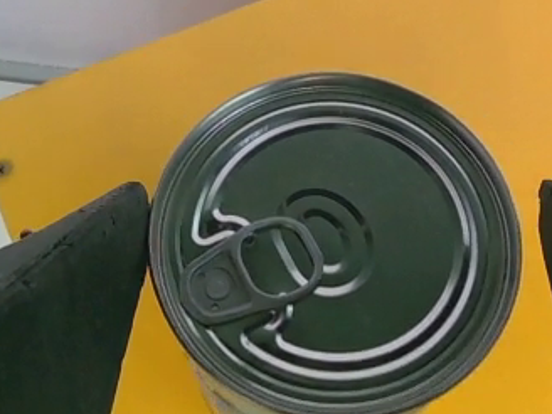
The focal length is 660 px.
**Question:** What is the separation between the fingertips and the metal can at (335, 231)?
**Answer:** 1.0 cm.

